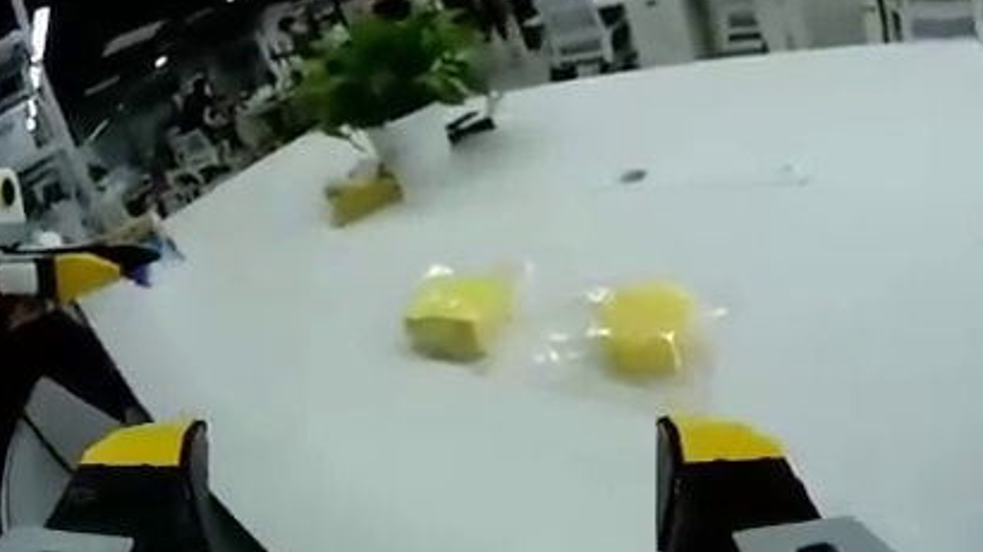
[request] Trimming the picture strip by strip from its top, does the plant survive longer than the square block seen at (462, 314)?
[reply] no
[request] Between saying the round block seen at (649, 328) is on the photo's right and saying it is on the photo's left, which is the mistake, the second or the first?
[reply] the second
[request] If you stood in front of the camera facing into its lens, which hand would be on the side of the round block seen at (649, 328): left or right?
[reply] left
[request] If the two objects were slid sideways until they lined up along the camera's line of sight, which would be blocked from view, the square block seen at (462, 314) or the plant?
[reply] the plant
